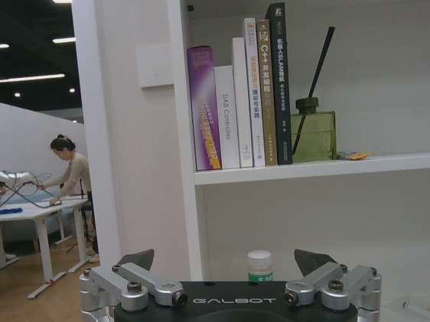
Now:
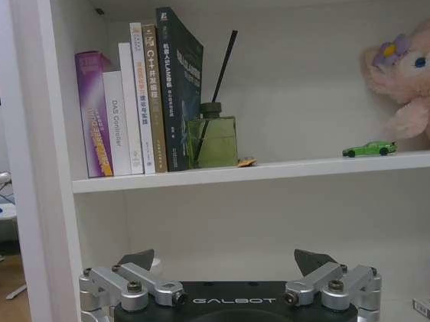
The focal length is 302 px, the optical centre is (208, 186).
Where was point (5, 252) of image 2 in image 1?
[19, 251]
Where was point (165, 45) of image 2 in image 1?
[279, 40]
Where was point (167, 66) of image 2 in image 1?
[280, 60]
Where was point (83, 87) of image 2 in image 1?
[194, 82]
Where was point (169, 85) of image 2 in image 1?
[282, 79]
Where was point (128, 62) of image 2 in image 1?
[241, 56]
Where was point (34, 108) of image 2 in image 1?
[114, 104]
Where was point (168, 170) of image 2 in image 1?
[278, 163]
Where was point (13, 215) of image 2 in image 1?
[34, 214]
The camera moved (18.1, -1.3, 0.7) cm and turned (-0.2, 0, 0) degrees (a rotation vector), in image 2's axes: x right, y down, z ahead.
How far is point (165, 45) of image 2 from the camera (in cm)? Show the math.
Same point in image 1: (279, 40)
Lens distortion: small
With the camera's turn undone = (279, 40) rotated by (0.2, 0, 0) degrees = (279, 39)
Shift in x = 279 − 165 = 114 px
Pixels from centre = 279 − 208 = 71 px
Depth = (focal length × move right − pixels from centre × move ahead) / shift = (302 × 18.1 − 71 × 0.7) / 114 = (5466.2 − 49.7) / 114 = 5416.5 / 114 = 47.5 cm
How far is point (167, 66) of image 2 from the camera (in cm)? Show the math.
Same point in image 1: (280, 60)
Lens distortion: small
With the camera's turn undone = (280, 60) rotated by (0.2, 0, 0) degrees = (280, 59)
Shift in x = 280 − 167 = 113 px
Pixels from centre = 280 − 208 = 72 px
Depth = (focal length × move right − pixels from centre × move ahead) / shift = (302 × 18.1 − 72 × 0.7) / 113 = (5466.2 − 50.4) / 113 = 5415.8 / 113 = 47.9 cm
